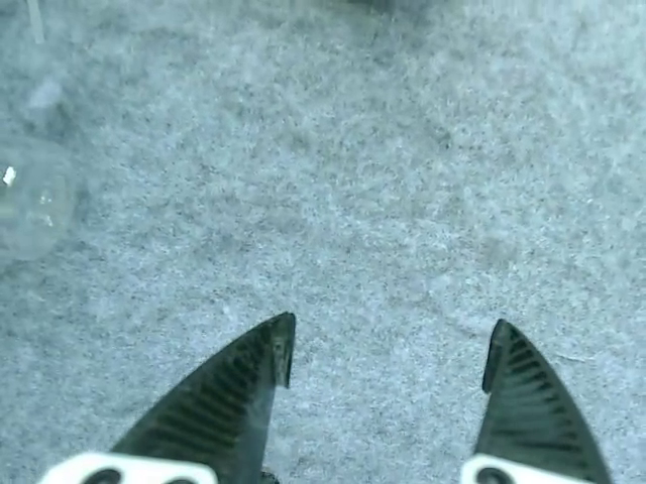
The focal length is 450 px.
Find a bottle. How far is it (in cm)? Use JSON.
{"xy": [36, 175], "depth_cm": 17.8}
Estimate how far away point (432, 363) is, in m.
0.208
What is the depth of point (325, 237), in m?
0.193
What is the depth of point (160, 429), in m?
0.082
